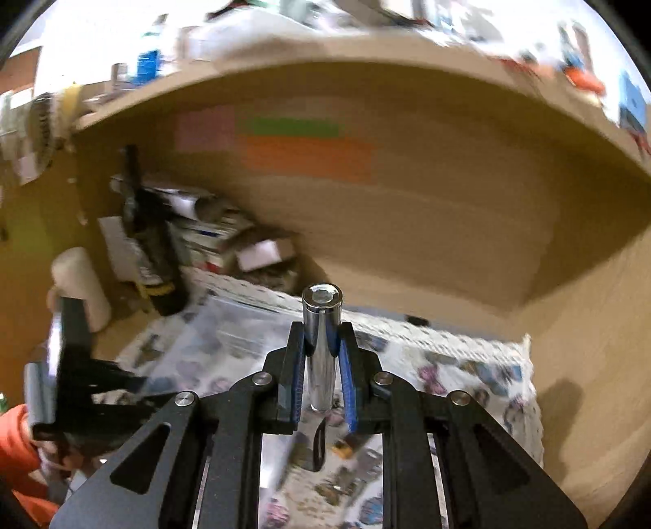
Question: Along the viewing direction, how far away is the spot at pixel (134, 163) in centimetres? Tell me briefly.
Answer: The z-distance from the camera to the spot at pixel (134, 163) is 26.2 centimetres.

Question: Depth estimate for the shiny metal cylinder at (322, 338), please. I need it in centimetres. Tell me briefly.
Answer: The distance from the camera to the shiny metal cylinder at (322, 338) is 10.5 centimetres.

Question: The spot at pixel (238, 250) closer than 20 centimetres to the lens? Reply YES or NO.
Answer: NO.

